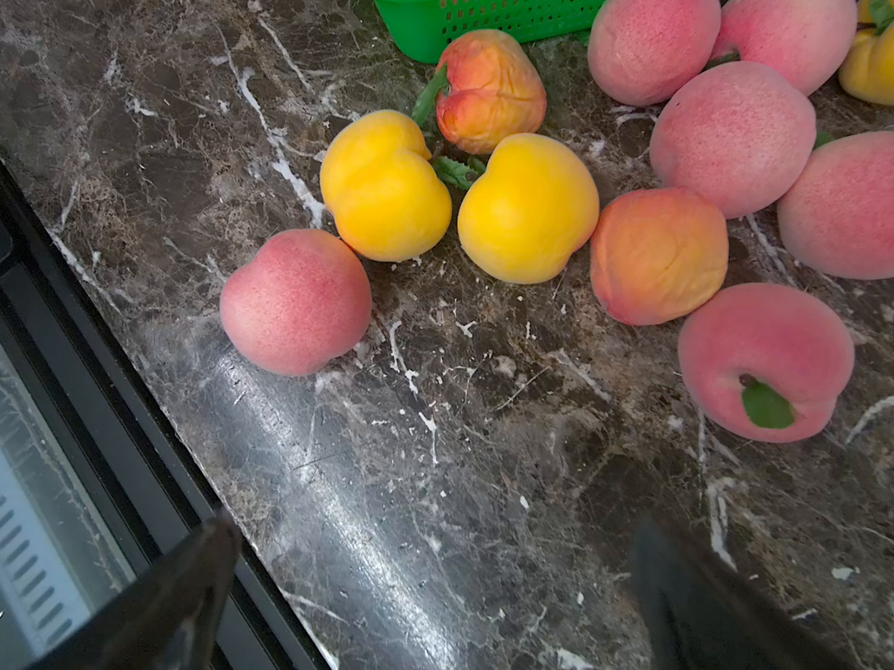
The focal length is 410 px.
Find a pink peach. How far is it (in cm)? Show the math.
Pixel: (294, 304)
Endpoints: (245, 356), (353, 252)
Size in the image = sqrt((353 - 245)**2 + (356 - 252)**2) = 150 px
Real size ~ 8.0 cm
Depth = focal length * real size / size in the image = 410 * 8.0 / 150 = 21.9 cm
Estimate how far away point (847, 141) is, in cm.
23.2
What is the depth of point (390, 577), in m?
0.251
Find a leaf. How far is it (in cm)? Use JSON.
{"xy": [770, 412], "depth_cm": 18.8}
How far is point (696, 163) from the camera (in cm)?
23.6
